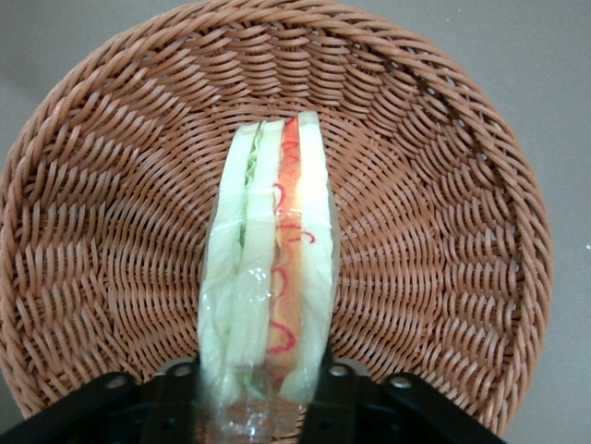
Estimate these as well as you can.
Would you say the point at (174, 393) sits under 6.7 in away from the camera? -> yes
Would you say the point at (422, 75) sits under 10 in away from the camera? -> yes
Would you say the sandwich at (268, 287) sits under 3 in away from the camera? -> no
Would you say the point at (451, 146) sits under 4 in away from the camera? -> no
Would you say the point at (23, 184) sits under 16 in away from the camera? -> yes
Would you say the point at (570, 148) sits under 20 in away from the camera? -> yes
